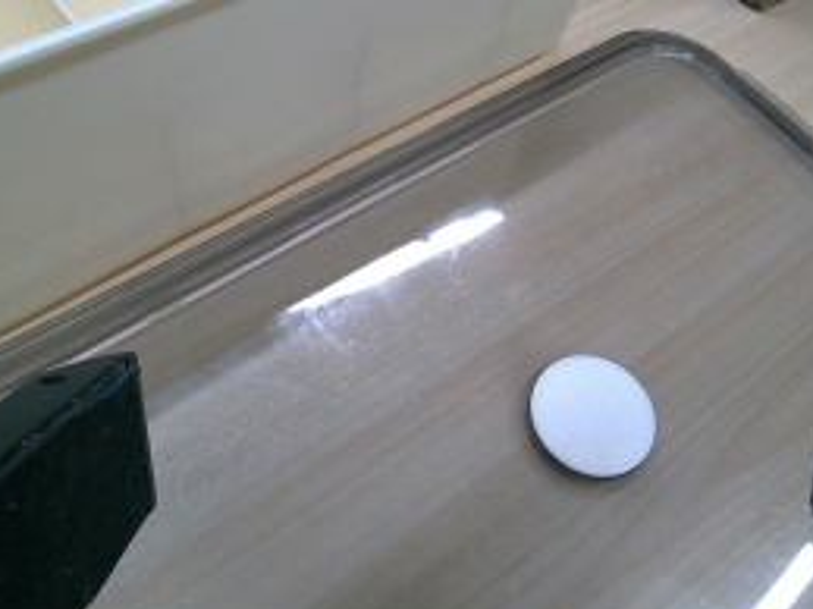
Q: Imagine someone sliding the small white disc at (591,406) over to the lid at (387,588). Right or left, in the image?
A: left
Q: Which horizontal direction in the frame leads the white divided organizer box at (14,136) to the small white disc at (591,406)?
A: right
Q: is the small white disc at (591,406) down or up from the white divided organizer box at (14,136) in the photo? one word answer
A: down
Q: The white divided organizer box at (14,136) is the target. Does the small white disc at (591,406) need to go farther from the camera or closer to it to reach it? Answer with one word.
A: closer
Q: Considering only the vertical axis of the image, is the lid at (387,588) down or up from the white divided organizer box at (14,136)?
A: down
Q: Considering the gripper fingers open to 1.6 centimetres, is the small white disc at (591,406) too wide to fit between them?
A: yep
